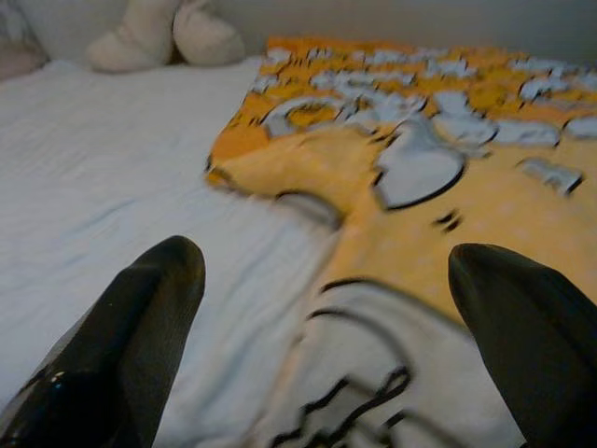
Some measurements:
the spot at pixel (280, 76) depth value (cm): 94.9
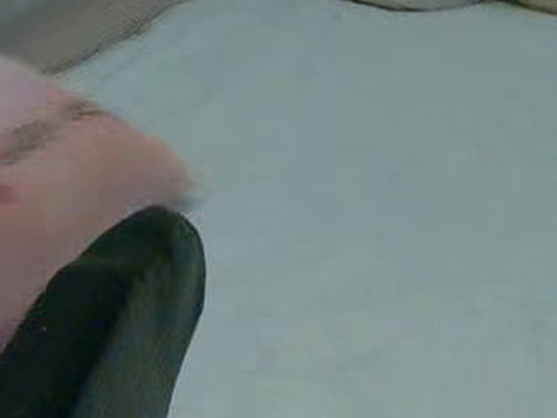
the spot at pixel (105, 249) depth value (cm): 8.7
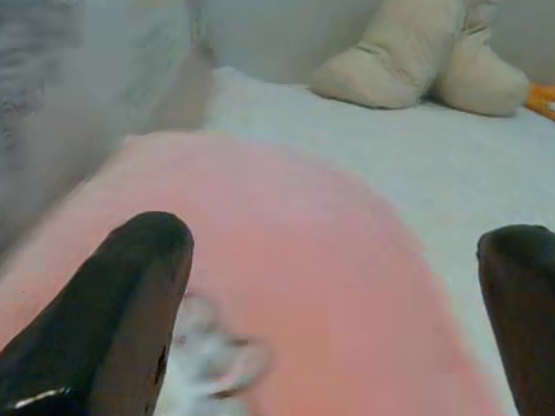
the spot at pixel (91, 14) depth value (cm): 38.8
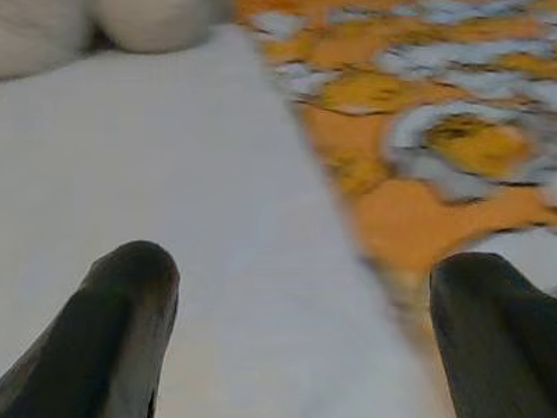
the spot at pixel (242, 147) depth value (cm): 64.4
